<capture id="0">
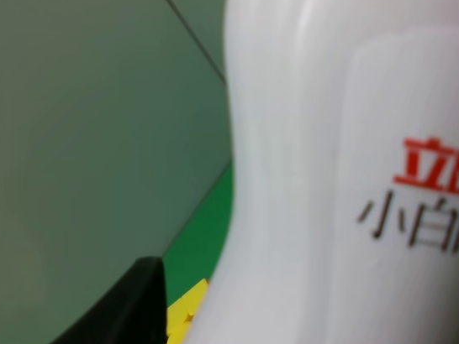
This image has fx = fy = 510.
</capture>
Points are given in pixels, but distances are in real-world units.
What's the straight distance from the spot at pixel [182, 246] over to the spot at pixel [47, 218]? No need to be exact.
118 millimeters
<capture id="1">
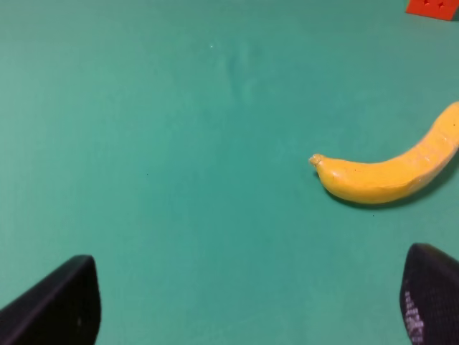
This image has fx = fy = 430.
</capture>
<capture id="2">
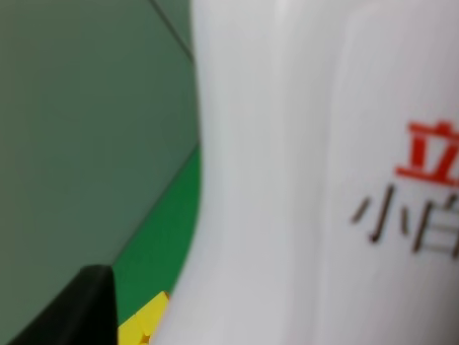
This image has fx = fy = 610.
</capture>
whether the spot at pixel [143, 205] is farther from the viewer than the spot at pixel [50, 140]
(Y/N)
Y
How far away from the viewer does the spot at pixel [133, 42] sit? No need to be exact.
409 millimeters
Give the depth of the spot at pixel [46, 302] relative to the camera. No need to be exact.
424 millimeters
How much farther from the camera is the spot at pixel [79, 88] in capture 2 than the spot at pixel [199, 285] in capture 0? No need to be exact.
78 millimeters
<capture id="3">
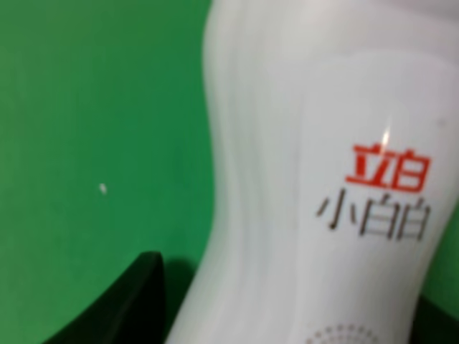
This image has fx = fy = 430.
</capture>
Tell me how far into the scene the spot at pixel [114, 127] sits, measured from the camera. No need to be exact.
157 millimeters
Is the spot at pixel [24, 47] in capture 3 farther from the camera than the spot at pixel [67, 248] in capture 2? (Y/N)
N
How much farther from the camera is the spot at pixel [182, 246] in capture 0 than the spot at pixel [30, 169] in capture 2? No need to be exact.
61 millimeters
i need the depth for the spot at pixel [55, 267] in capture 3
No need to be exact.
142 millimeters
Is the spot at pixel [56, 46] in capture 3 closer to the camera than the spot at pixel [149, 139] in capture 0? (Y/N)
Y
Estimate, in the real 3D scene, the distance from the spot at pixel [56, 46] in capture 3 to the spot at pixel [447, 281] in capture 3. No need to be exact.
161 millimeters
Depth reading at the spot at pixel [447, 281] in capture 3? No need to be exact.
137 millimeters
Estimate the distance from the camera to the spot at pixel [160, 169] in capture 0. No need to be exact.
431 millimeters
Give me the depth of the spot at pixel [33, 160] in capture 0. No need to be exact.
360 millimeters
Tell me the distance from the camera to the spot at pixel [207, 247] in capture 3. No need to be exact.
140 millimeters
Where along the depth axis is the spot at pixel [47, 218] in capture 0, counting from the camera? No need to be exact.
380 millimeters
